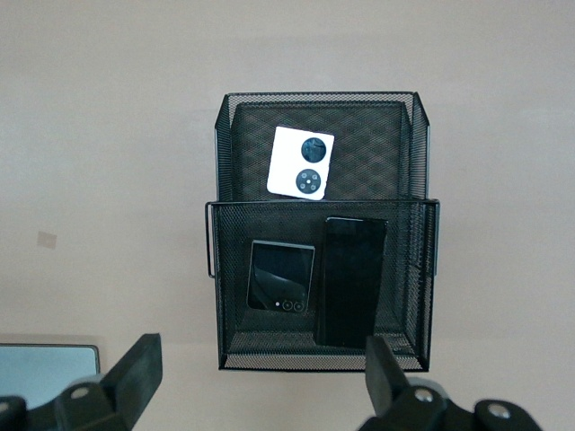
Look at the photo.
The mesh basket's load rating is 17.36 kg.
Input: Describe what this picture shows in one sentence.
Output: A black wire mesh basket holding a white device with two round dark camera areas and two black phones sits on a pale surface, with dark gripper jaws at the bottom edge.
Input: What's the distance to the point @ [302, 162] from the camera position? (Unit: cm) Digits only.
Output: 43.9
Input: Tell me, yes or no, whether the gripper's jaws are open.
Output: Yes, they are apart.
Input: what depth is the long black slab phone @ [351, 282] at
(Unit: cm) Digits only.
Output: 41.3
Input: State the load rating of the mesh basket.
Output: The mesh basket's load rating is 17.36 kg.
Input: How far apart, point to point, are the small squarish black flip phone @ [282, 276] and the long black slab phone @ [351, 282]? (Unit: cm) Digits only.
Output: 8.3
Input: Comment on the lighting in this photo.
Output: The lighting is soft and somewhat dim, with no harsh shadows.
